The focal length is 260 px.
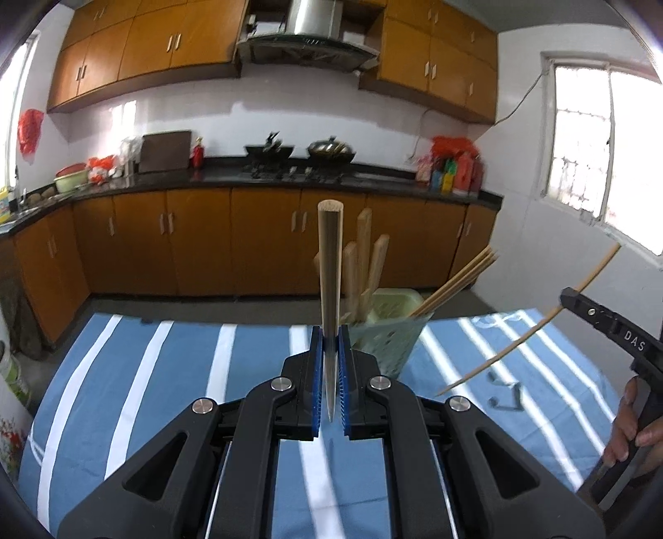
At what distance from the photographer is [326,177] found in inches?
55.77

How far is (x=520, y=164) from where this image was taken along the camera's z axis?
1417 millimetres

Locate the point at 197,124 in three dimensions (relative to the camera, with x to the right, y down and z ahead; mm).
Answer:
(-946, -1034, 1432)

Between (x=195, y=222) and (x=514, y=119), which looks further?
(x=514, y=119)

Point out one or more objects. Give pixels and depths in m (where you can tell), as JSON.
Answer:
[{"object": "blue striped cloth", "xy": [166, 372], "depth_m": 0.318}, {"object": "wooden chopstick", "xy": [329, 265]}, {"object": "pale green utensil holder", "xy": [387, 327], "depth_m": 0.300}]

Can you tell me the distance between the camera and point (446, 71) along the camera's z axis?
1.29m

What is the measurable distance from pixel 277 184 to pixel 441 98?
1326 mm

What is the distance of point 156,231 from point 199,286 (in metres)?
0.43

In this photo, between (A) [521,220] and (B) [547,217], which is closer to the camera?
(B) [547,217]

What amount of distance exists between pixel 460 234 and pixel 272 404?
1.92m

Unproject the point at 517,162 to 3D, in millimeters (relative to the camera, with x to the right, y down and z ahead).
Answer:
(1424, -813, 1436)

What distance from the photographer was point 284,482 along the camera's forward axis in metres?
0.21

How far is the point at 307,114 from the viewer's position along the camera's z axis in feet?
5.26

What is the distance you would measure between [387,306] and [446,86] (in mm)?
1850

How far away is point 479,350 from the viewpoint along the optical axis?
0.46 metres

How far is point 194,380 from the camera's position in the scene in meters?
0.32

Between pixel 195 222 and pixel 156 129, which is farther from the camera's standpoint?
pixel 156 129

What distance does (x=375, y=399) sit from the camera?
73mm
